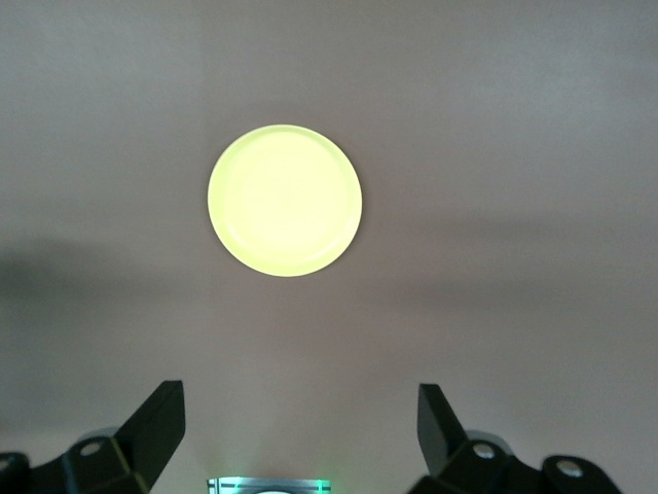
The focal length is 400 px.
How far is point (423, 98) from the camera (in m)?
0.467
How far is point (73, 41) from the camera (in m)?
0.442
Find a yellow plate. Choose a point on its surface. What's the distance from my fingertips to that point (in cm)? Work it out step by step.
Where the fingertips would meet: at (305, 393), depth ≈ 16.4 cm
Yellow plate: at (284, 190), depth ≈ 49.1 cm
Forward = object depth − fingertip depth = 49.1 − 16.4 = 32.7 cm
Right of the fingertips ≈ -4.8 cm
Down from the fingertips ≈ -13.1 cm
Straight-line distance = √(forward² + right² + down²) = √(32.7² + (-4.8)² + (-13.1)²) = 35.6 cm
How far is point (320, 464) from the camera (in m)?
0.622
